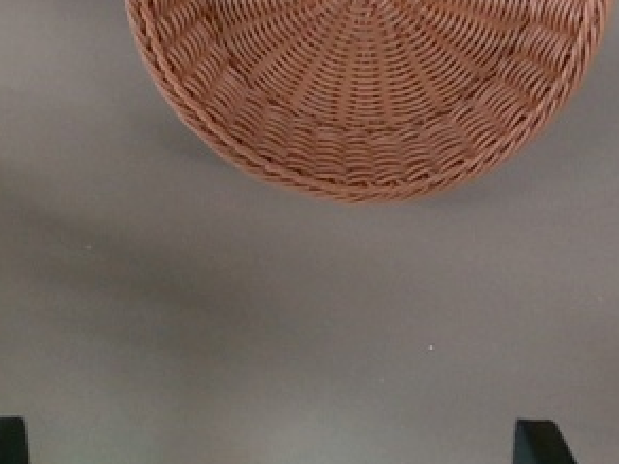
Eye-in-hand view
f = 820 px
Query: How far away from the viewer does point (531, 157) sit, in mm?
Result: About 574 mm.
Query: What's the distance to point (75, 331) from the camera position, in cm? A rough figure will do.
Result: Roughly 67 cm from the viewpoint.
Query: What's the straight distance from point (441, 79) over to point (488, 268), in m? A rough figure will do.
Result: approx 0.15 m
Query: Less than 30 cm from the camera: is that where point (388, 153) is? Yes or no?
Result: No
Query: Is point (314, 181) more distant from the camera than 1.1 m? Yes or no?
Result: No
